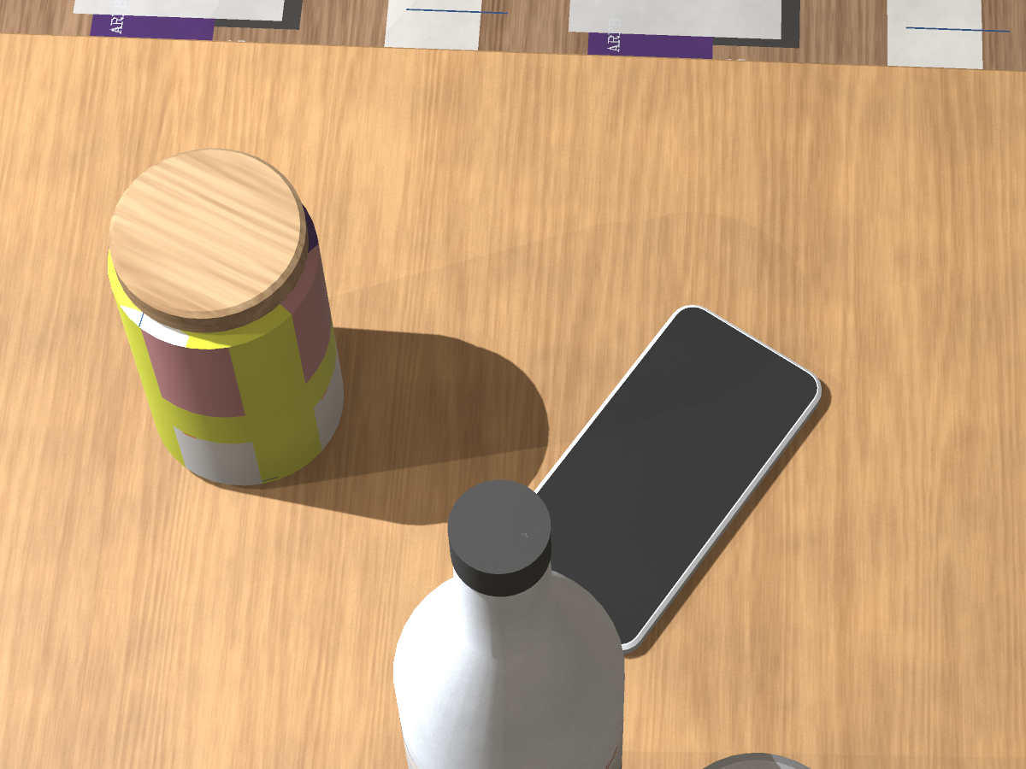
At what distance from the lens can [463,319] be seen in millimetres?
1157

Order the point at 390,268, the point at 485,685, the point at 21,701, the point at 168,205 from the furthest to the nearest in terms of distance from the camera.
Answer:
1. the point at 390,268
2. the point at 21,701
3. the point at 168,205
4. the point at 485,685

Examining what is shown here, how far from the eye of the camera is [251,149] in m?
1.198

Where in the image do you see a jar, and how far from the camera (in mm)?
(227,314), 995 mm

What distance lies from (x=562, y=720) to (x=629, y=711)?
0.723ft

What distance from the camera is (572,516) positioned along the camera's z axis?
110.4 centimetres

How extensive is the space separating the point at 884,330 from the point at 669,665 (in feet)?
0.586

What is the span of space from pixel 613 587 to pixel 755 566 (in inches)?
2.36

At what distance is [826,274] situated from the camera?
1162 mm

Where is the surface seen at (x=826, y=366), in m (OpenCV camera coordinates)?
(0.133, -0.008, 1.142)

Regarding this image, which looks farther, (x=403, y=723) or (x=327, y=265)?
(x=327, y=265)

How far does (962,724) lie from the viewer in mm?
1068

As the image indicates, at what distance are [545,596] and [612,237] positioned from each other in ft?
1.264

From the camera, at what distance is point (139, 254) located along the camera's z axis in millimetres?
1005

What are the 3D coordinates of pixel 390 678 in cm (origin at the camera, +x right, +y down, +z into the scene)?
(-4.9, 11.8, 108.3)

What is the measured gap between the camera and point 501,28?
197.4 centimetres

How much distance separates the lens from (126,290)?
3.303ft
